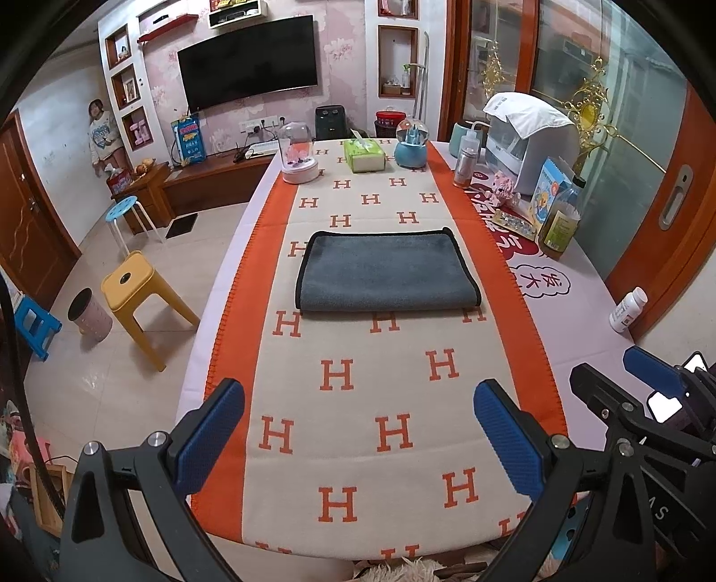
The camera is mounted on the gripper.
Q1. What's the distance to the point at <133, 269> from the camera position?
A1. 97.2 centimeters, roughly.

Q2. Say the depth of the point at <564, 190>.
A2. 42.3 centimeters from the camera.

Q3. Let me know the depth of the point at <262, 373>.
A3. It's roughly 37.0 centimeters from the lens.

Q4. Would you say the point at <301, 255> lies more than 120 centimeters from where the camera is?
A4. No.

